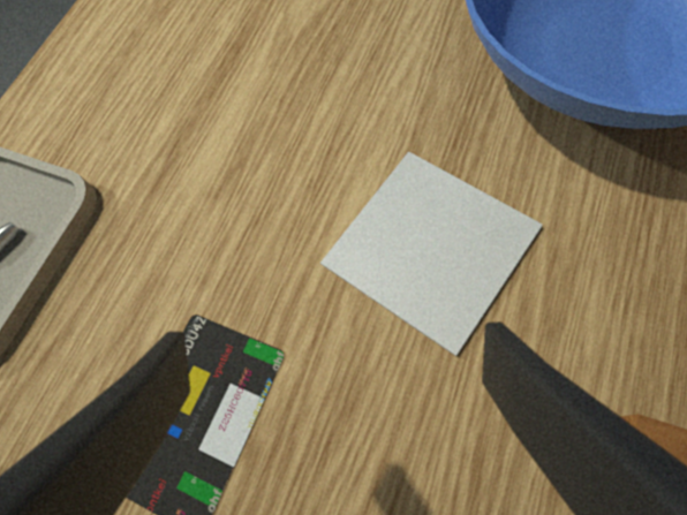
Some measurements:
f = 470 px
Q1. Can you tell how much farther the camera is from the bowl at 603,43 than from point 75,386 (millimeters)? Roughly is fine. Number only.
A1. 36

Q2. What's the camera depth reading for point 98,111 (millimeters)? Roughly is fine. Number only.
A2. 300

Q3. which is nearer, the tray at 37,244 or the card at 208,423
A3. card

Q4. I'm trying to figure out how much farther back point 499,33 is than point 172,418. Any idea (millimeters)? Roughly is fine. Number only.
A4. 145

